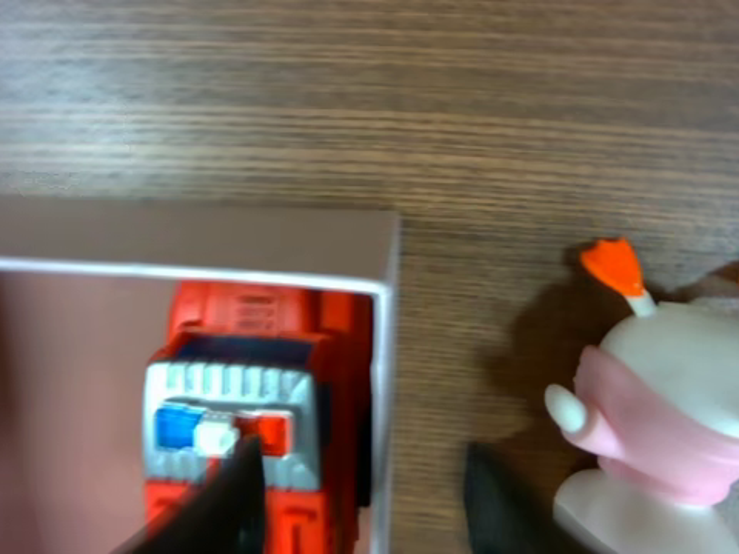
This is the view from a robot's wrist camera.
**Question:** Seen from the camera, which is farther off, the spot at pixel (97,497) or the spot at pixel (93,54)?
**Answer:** the spot at pixel (97,497)

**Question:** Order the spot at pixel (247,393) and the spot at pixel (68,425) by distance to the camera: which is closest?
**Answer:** the spot at pixel (247,393)

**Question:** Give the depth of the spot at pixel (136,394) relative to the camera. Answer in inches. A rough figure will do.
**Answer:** ~7 in

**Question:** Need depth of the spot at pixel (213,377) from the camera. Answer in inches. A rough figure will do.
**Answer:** ~4 in

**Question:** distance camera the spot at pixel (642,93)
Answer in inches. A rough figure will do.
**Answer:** ~6 in

